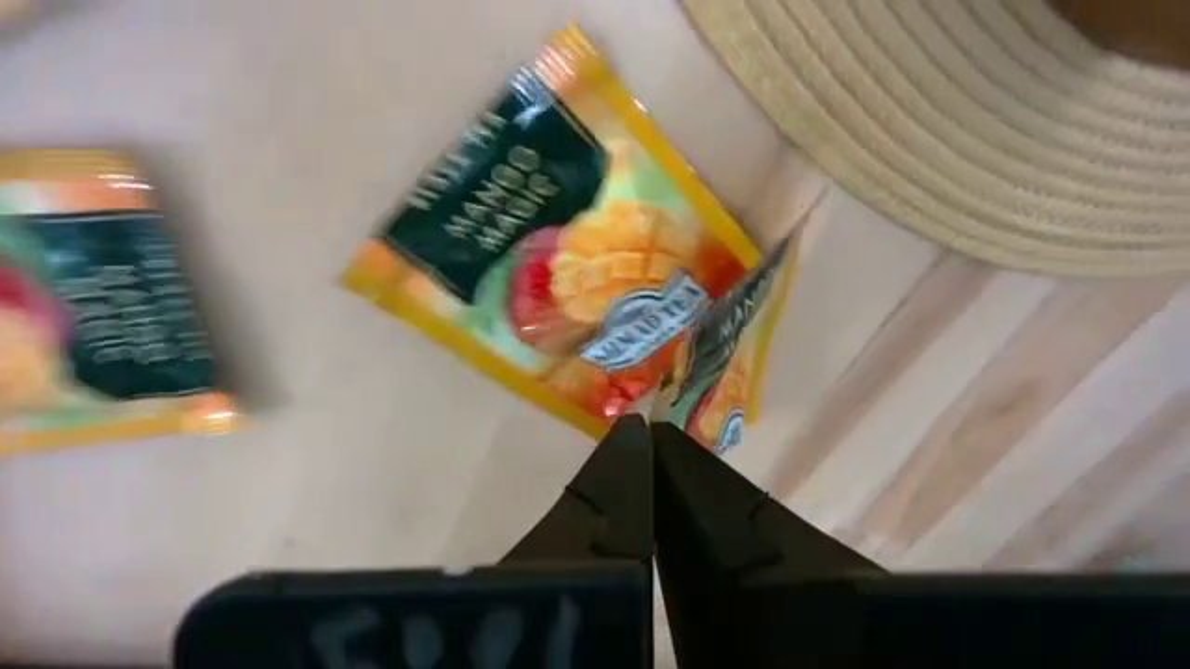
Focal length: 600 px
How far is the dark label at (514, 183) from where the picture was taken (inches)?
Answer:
4.8 inches
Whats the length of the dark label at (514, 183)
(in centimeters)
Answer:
4.4 centimeters
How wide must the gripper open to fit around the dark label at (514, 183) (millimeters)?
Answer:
23 millimeters
